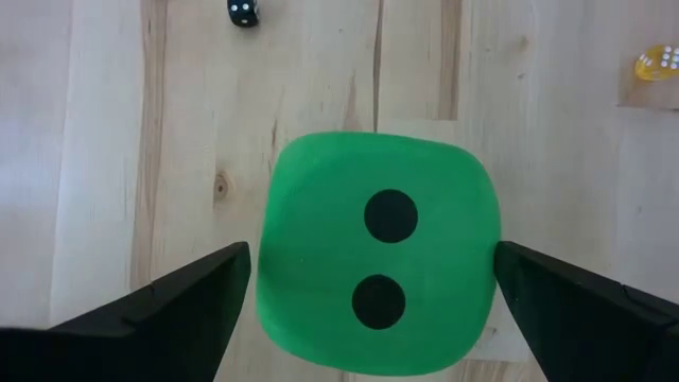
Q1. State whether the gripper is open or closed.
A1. Open, with jaws wide apart

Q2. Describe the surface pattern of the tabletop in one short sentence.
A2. It has pale wooden planks with visible grain, darker streaks and a small knot.

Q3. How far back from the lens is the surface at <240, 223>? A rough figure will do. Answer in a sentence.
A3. The distance from the camera to the surface at <240, 223> is 187 millimetres.

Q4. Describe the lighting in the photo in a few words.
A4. Bright and fairly even

